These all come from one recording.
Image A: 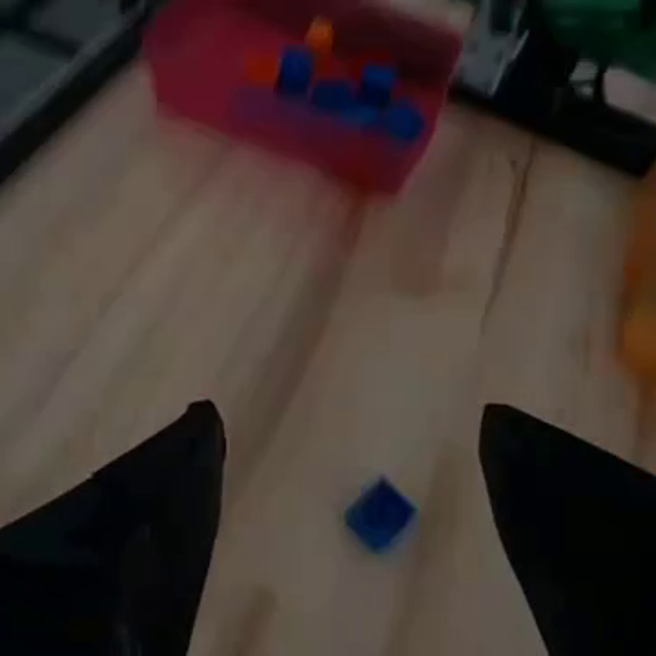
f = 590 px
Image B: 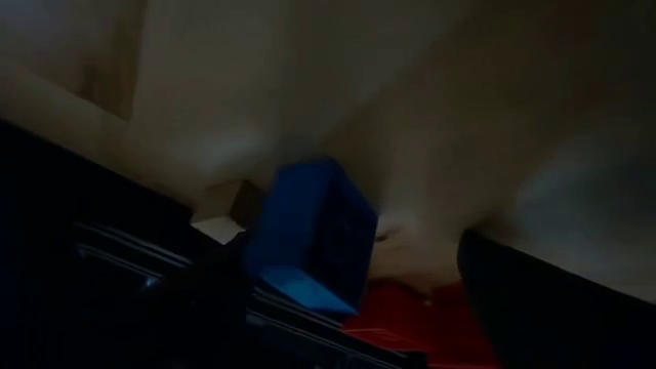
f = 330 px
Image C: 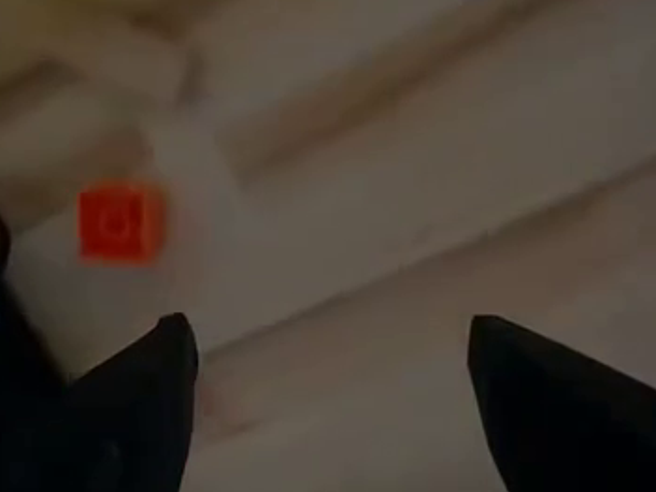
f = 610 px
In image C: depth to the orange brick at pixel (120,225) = 0.267 m.
